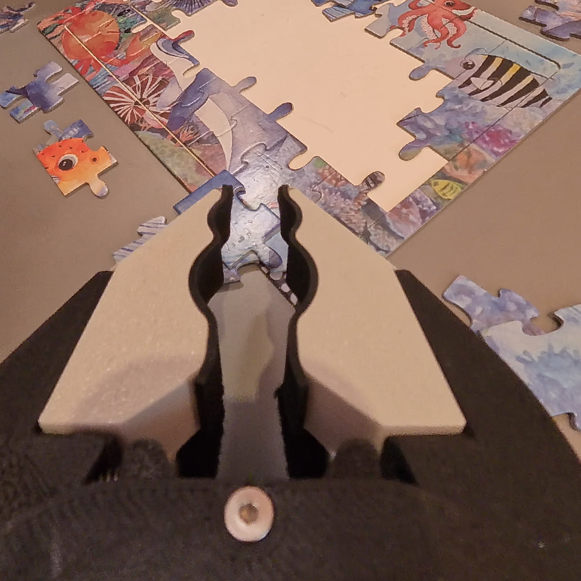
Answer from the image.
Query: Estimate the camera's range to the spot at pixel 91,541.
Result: 5.0 centimeters
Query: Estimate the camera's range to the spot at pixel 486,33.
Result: 24.0 centimeters
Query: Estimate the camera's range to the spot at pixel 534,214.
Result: 19.5 centimeters
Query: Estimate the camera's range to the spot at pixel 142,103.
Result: 23.4 centimeters
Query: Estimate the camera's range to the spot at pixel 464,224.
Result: 19.4 centimeters
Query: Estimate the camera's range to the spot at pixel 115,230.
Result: 20.0 centimeters
